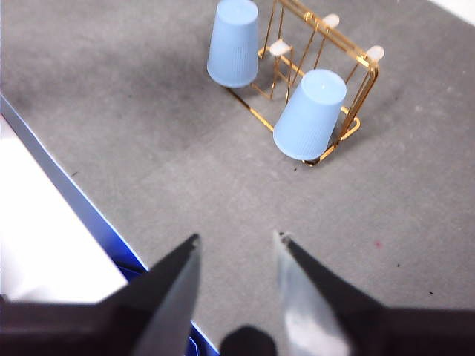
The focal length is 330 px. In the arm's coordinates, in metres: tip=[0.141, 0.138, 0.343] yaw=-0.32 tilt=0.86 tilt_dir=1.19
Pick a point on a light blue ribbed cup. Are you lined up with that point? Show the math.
Light blue ribbed cup: at (231, 66)
Where the gripper would land if lowered straight down: (218, 326)
Gap right in the picture ≈ 0.001 m
Gap up in the picture ≈ 0.342 m
Picture right, in the arm's axes = (cos(yaw), sin(yaw)) = (cos(-0.32), sin(-0.32)) = (0.949, -0.315)
Picture up, in the arm's axes = (-sin(yaw), cos(yaw)) = (0.315, 0.949)
Move = gap right * picture right + gap up * picture up = 0.001 * (0.949, -0.315) + 0.342 * (0.315, 0.949) = (0.109, 0.324) m
New position = tip + move = (0.141, 0.138) + (0.109, 0.324) = (0.250, 0.462) m
Length of the move = sqrt(0.109^2 + 0.324^2) = 0.342 m
Lined up (within 0.02 m)? 0.342 >= 0.02, so no
